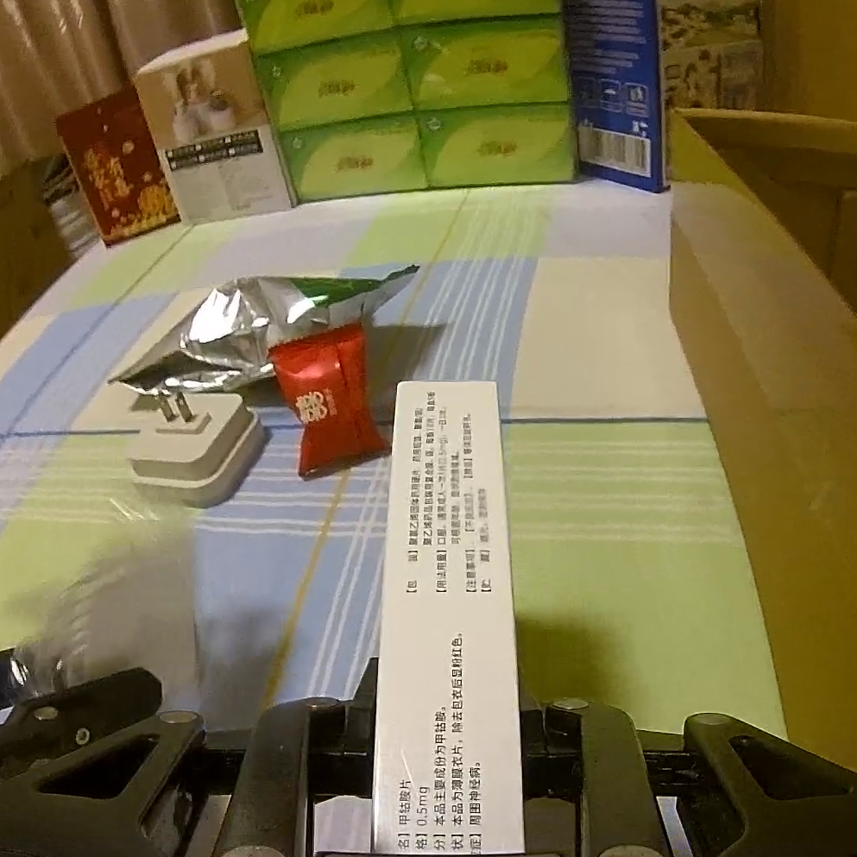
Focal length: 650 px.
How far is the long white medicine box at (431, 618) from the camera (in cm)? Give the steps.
Real size: about 2.2 cm
Edges: (381, 618), (514, 618)
Size in pixels = 514 - 381 = 133 px
Depth = focal length * real size / size in pixels = 650 * 2.2 / 133 = 10.8 cm
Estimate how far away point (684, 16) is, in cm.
38.0
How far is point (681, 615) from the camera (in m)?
0.235
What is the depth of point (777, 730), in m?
0.195
